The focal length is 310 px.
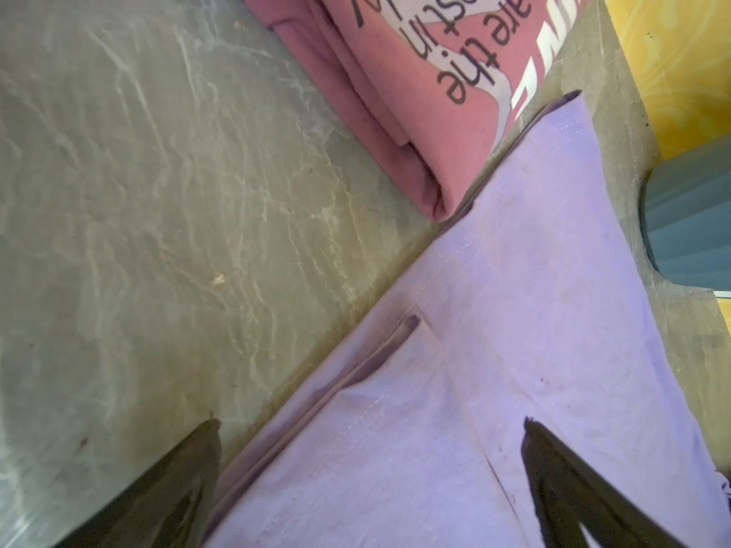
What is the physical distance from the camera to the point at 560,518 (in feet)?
0.259

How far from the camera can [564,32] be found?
0.163 meters

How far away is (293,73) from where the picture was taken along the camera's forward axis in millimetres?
125

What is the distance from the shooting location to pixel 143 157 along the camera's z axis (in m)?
0.100

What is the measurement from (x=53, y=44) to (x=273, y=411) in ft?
0.429

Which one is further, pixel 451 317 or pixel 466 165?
pixel 451 317

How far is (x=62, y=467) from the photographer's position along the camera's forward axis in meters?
0.089

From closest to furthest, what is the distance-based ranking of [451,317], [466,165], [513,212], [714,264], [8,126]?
1. [8,126]
2. [466,165]
3. [451,317]
4. [513,212]
5. [714,264]

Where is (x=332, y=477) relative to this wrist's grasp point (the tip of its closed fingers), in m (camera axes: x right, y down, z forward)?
(-0.014, 0.028, 0.028)

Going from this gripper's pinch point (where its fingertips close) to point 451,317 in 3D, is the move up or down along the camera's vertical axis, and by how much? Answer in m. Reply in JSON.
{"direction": "up", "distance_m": 0.027}

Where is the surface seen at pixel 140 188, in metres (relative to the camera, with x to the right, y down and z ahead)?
(-0.074, -0.026, 0.099)

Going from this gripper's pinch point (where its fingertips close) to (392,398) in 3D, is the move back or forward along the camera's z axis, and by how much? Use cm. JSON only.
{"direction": "forward", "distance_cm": 4.2}

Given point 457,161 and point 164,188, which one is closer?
point 164,188

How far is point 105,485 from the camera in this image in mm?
93

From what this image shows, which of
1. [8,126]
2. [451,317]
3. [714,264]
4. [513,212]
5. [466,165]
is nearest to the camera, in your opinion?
[8,126]

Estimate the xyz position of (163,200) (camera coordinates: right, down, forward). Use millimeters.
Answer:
(-68, -23, 102)

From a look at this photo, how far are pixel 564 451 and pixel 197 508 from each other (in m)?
0.100

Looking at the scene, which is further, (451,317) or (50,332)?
(451,317)

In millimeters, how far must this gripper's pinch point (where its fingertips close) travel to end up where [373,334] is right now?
46

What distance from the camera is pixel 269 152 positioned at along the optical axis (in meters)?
0.119

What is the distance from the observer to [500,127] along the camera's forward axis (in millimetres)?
142

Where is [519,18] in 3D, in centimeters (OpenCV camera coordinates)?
(7.1, -11.0, 13.7)

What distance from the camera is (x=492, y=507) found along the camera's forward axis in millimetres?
165

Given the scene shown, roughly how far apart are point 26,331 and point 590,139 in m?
0.311

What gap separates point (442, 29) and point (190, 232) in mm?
123

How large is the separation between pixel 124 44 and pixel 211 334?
0.094 metres

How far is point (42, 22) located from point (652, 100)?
464 millimetres
